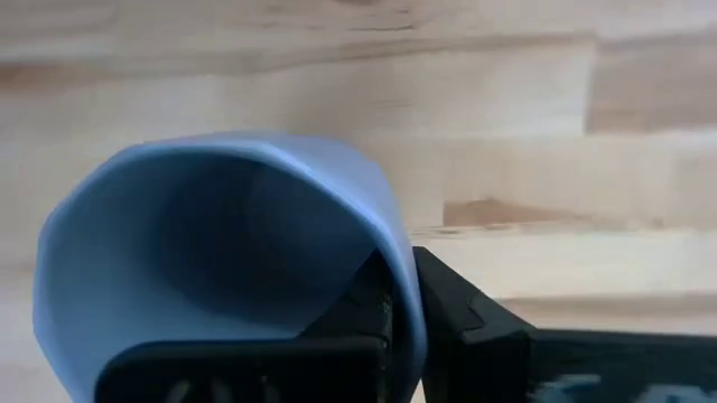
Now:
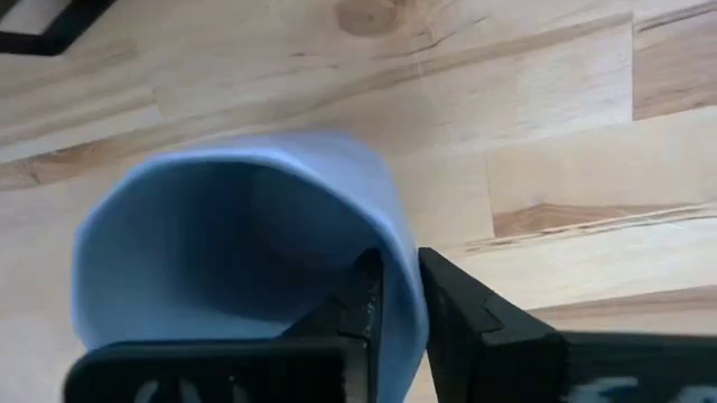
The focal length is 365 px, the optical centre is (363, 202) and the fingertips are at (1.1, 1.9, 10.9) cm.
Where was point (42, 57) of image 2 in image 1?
out of view
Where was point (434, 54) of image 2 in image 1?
[412, 35]
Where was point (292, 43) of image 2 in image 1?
out of view
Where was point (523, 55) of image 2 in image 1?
[496, 52]
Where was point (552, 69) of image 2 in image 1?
[520, 71]
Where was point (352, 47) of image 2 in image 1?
[334, 12]
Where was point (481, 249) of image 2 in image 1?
[428, 235]
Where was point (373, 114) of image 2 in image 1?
[343, 86]
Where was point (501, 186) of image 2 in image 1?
[455, 177]
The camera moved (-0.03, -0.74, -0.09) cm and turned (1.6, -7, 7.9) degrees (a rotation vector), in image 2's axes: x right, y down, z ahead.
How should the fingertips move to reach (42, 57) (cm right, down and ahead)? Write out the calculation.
In image 1: out of view, so can't triangulate
Estimated depth ≈ 17.0 cm
Right of the camera ≈ -15.2 cm
Down from the camera ≈ -6.9 cm
Offset = (right, down, depth) - fingertips = (-15.2, -6.9, 17.0) - (1.1, 1.9, 10.9) = (-16.3, -8.8, 6.1) cm
Between the fingers? no
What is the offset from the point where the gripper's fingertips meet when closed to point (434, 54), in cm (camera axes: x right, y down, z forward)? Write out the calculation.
In image 1: (412, 35)
Lens distortion: small
Without the rotation = (412, 35) rotated by (-1.6, 7, -7.9) degrees = (434, 36)
Parallax in y = 36 - 54 = -18 px
Pixels from centre = 36 - 202 = -166 px
Depth = (focal length · move down - pixels from centre · move ahead) / parallax = (365 · (-0.74) - (-166) · (-0.09)) / (-18) = (-270.1 - 14.94) / (-18) = -285.04 / (-18) = 15.8 cm
Right of the camera = (x - centre x) · depth / focal length = (434 - 363) · 15.8 / 365 = 3.1 cm
Down from the camera = (y - centre y) · depth / focal length = (54 - 202) · 15.8 / 365 = -6.4 cm
Offset = (right, down, depth) - fingertips = (3.1, -6.4, 15.8) - (1.1, 1.9, 10.9) = (2.0, -8.3, 4.9) cm
Between the fingers? no
